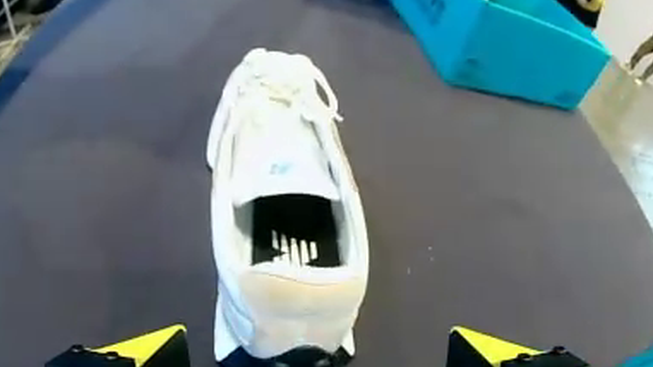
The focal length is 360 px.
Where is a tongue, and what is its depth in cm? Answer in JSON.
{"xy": [280, 158], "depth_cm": 21.0}
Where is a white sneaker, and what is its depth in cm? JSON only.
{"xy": [290, 242], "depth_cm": 23.5}
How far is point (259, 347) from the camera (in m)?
0.162
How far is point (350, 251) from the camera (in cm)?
19.5
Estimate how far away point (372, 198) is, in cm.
32.3
